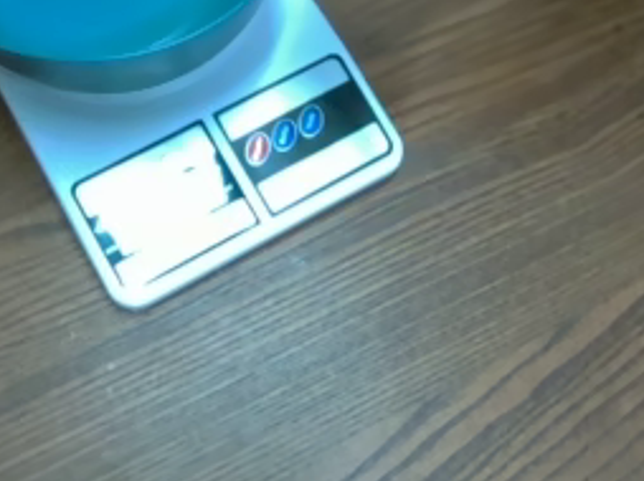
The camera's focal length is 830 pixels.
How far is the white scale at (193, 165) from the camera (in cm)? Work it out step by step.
Physical size: about 15.0 cm
Edges: (55, 190), (337, 41)
Apparent size = sqrt((337 - 55)^2 + (190 - 41)^2) = 319 px
Depth = focal length * physical size / apparent size = 830 * 15.0 / 319 = 39.0 cm
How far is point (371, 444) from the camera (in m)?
0.36
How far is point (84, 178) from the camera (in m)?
0.37
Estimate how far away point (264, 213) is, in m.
0.37
